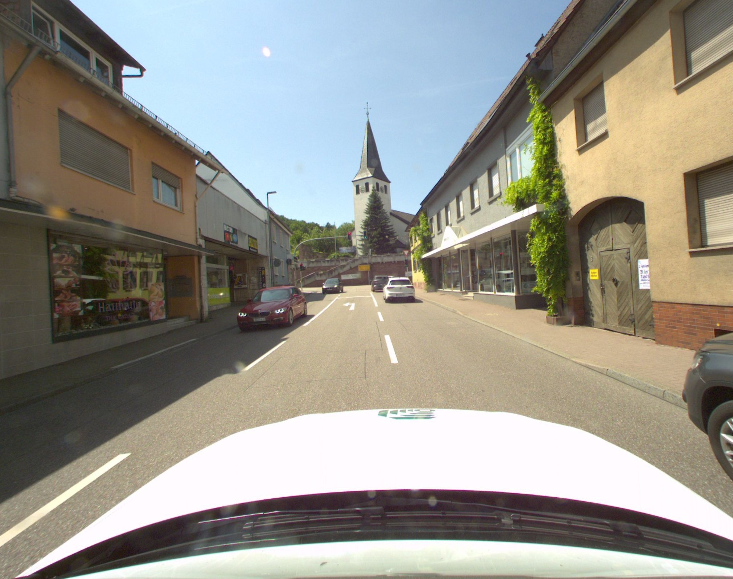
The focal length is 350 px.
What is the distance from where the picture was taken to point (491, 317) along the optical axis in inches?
453

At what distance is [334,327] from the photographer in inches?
447

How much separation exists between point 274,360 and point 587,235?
797 cm

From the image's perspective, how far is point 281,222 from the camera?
32081 millimetres

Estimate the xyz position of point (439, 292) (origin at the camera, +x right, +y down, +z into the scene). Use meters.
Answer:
(5.19, 0.22, 24.21)

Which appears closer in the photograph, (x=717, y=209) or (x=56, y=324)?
(x=717, y=209)

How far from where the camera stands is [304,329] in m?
11.6

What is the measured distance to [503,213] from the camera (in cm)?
1303

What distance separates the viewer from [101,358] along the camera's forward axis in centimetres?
882

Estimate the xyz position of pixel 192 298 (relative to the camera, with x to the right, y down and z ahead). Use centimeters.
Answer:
(-690, 34, 1506)

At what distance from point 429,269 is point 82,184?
20660mm

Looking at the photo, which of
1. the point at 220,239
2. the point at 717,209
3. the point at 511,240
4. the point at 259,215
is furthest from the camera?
the point at 259,215

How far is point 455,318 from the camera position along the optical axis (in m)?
12.2

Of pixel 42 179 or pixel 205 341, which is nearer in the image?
pixel 42 179

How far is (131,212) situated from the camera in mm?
11223

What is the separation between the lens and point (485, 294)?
1574 cm

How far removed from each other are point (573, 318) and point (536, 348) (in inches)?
114

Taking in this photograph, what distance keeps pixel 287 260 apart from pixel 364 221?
36.5 metres

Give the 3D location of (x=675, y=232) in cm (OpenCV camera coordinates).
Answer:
(525, -96, 545)

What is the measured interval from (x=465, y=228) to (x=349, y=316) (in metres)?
8.07

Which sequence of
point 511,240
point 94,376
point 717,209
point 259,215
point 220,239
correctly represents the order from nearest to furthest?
1. point 717,209
2. point 94,376
3. point 511,240
4. point 220,239
5. point 259,215

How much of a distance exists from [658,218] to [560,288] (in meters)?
3.55

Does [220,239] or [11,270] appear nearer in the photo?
[11,270]
